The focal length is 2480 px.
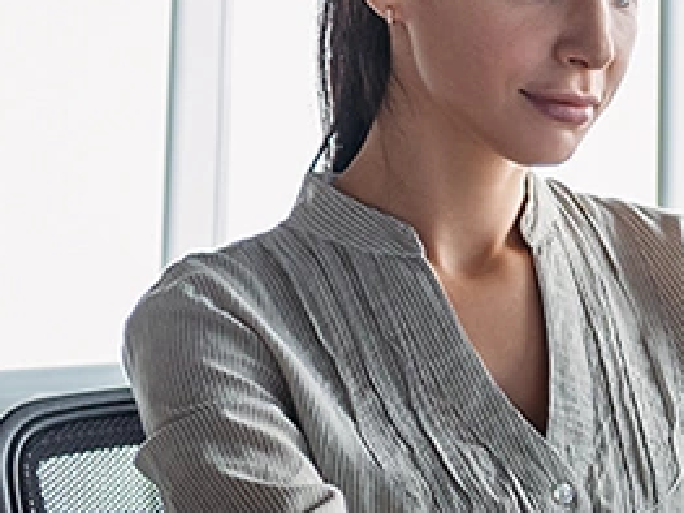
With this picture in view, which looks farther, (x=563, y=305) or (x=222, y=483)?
(x=563, y=305)

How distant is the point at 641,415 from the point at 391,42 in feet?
0.95

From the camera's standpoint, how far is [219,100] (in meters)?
4.75

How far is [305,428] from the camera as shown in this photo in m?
1.40

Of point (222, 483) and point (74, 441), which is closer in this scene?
point (222, 483)

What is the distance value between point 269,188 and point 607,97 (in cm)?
319

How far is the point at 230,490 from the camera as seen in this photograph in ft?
4.21

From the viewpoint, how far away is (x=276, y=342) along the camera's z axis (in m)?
1.41

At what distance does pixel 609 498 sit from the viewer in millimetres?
1480

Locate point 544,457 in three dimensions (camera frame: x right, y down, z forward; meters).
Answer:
(0.12, 0.12, 1.47)

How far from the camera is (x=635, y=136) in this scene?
4.02 metres

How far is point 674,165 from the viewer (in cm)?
384

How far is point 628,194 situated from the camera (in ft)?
13.2

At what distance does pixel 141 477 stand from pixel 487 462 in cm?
25

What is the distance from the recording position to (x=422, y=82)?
61.2 inches

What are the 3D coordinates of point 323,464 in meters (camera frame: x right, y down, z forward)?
(-0.01, 0.12, 1.40)

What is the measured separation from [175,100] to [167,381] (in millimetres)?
3387

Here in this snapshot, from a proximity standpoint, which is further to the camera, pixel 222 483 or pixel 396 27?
pixel 396 27

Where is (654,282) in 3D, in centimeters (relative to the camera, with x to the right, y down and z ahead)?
(20, 2, 163)

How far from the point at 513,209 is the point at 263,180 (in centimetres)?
314

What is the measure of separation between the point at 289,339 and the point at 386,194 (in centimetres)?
17
